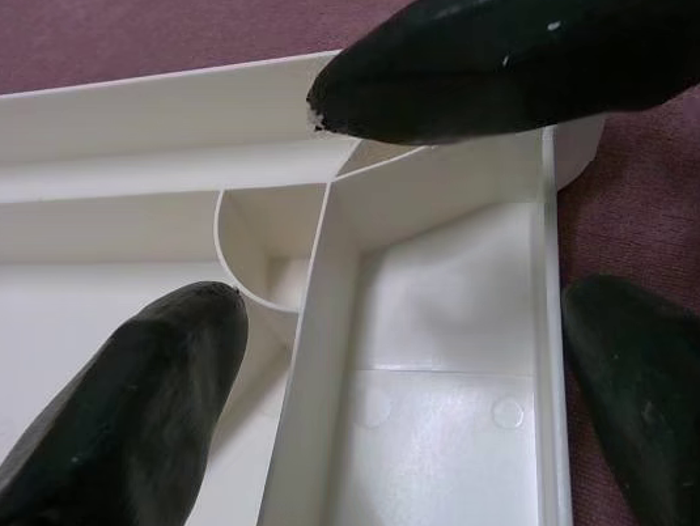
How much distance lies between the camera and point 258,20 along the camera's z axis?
29.0cm

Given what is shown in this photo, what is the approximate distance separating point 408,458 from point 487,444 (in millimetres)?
20

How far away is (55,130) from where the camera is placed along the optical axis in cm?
21.0

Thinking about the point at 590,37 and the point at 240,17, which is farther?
the point at 240,17

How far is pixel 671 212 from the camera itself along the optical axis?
0.161 m

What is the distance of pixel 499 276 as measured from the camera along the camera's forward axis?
152mm

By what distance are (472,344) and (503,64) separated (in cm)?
8.8

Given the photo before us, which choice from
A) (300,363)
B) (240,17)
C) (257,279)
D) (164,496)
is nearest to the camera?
(164,496)

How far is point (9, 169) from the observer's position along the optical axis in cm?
22.8

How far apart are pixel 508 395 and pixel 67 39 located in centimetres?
35.4

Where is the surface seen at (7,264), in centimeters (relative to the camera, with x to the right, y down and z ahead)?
(-14.2, 0.1, 22.1)

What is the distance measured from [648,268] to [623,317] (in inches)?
3.46

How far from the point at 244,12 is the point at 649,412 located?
29.8 centimetres

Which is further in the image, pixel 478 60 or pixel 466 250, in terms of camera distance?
pixel 466 250

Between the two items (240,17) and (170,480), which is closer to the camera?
(170,480)

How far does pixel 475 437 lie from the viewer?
0.442ft

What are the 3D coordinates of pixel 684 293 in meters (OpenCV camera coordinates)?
(0.094, 0.009, 0.147)

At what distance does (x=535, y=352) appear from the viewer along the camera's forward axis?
136 mm

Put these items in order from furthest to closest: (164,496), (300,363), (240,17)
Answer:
(240,17) > (300,363) > (164,496)

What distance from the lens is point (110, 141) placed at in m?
0.212

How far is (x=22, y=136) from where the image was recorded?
215mm

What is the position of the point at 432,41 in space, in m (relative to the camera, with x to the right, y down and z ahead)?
(0.012, -0.033, 0.078)

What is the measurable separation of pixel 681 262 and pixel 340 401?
105 millimetres
